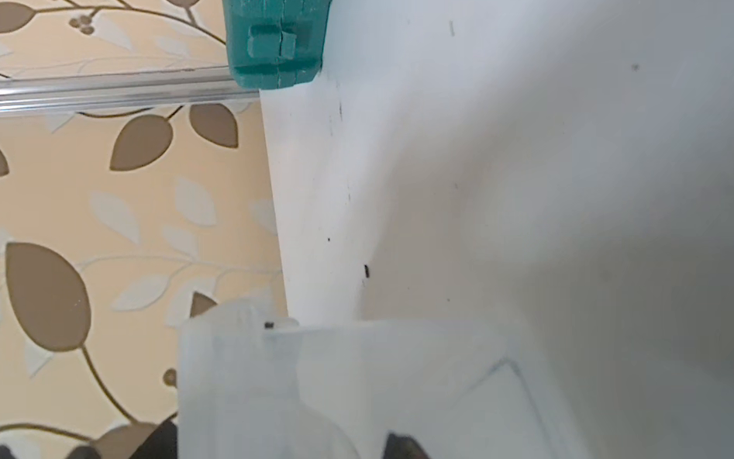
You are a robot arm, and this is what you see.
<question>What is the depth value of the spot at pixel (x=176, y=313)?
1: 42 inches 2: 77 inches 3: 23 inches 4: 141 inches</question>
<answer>3</answer>
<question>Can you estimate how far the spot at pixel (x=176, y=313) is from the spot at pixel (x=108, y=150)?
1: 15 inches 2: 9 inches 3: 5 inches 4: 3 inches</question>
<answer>2</answer>
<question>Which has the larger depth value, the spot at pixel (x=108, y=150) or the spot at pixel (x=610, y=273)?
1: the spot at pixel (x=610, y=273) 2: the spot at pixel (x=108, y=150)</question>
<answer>2</answer>
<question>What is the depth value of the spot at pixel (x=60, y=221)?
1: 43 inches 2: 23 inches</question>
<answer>2</answer>
